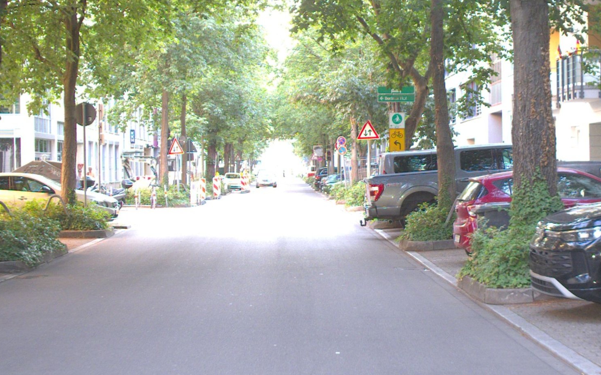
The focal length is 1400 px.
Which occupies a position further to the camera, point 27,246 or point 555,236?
point 27,246

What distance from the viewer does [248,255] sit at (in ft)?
82.9

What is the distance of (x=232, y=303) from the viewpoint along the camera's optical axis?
1621 cm

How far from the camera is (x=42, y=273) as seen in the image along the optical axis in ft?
74.7

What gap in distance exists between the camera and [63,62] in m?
35.0

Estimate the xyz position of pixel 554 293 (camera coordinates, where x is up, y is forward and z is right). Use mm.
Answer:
(-1049, 13831, 2521)

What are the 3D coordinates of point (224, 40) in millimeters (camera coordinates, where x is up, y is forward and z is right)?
(6234, 59839, -3264)

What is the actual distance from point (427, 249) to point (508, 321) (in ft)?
38.9

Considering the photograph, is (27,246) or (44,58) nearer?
(27,246)

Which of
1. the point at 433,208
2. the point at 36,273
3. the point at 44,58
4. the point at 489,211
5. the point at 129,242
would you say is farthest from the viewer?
the point at 44,58

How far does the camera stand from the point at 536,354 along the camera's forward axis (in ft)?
39.0

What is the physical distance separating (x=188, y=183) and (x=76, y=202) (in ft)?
129

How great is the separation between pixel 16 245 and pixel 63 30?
1341cm

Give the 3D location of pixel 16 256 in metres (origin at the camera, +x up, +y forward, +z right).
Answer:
(-1.12, 22.95, -4.64)

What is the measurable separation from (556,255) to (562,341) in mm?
2022

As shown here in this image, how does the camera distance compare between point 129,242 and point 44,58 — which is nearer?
point 129,242

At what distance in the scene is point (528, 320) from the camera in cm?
1426

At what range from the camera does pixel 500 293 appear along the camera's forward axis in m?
15.9

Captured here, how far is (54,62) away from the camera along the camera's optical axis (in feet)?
122

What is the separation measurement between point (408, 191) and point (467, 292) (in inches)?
539

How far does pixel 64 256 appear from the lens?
25.5m

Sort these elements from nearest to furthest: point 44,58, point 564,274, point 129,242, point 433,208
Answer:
point 564,274
point 433,208
point 129,242
point 44,58

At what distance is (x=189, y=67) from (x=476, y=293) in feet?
135
